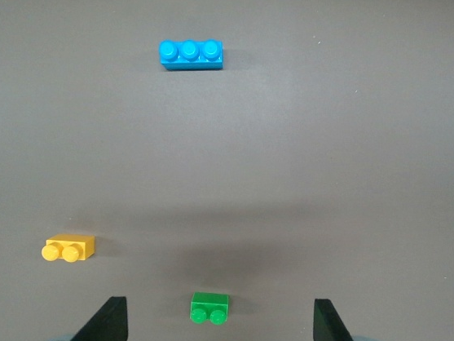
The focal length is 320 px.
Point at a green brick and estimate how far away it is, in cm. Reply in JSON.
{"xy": [209, 307], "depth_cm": 52.9}
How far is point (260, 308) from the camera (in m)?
0.574
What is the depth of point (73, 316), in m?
0.564
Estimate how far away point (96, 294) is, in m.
0.559
